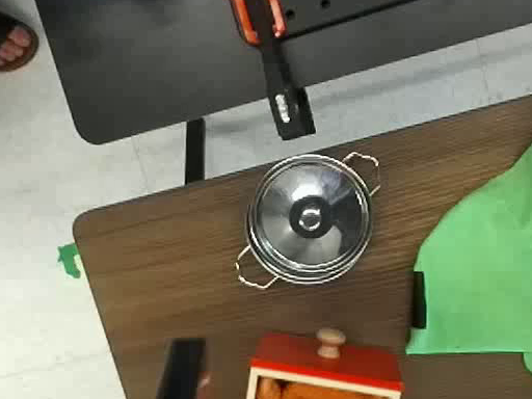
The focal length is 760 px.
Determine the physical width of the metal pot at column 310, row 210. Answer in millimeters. 101 mm.
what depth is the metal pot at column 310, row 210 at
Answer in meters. 0.615 m.
